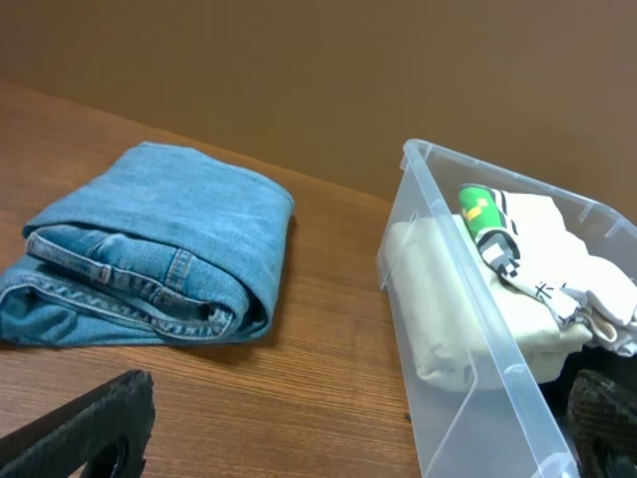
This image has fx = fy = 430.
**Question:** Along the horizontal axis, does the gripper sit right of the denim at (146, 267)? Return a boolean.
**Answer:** true

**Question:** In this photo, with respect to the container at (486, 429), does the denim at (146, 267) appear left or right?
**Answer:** left

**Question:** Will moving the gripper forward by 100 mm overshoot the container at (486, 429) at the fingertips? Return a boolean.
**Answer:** true

